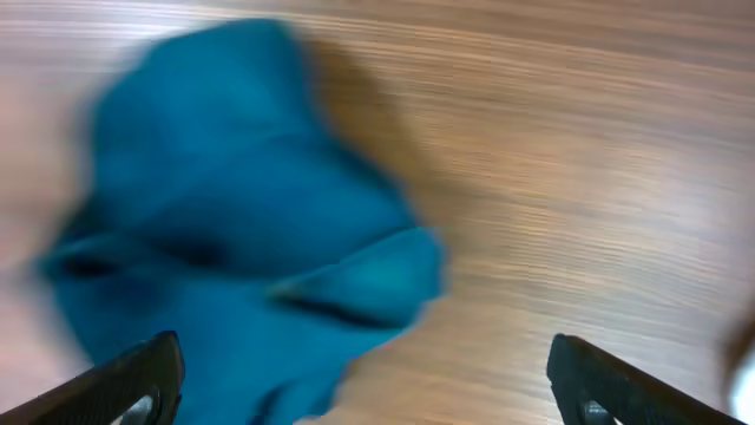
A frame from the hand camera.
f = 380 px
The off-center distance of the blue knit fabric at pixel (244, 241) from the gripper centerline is 92 mm left.
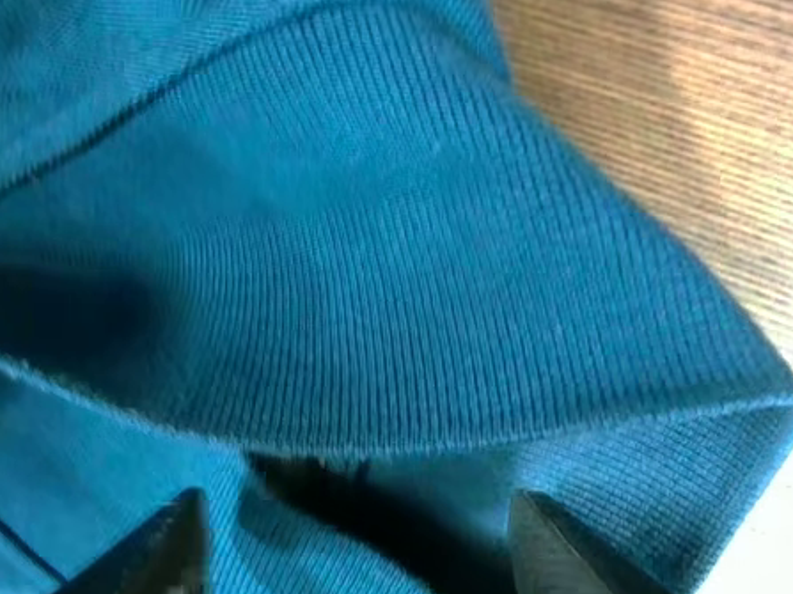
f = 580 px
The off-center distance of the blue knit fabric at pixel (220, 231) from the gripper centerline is 47 mm left.
